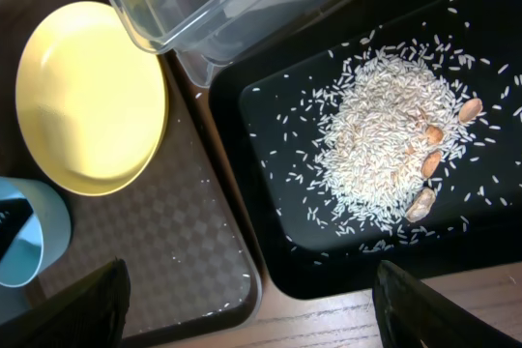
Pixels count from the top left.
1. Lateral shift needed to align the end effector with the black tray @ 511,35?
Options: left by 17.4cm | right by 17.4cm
right by 17.4cm
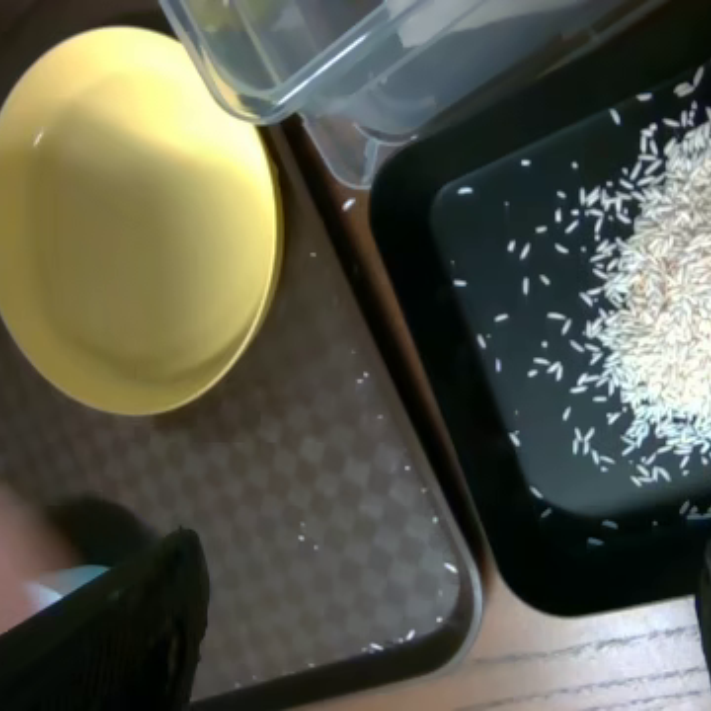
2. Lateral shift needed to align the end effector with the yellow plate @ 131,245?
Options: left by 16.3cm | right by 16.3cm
left by 16.3cm
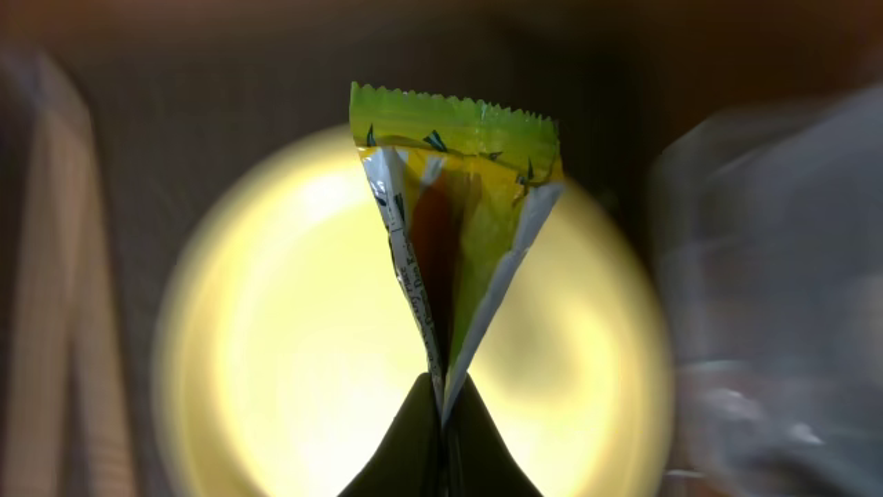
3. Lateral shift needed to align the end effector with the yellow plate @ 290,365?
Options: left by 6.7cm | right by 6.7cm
left by 6.7cm
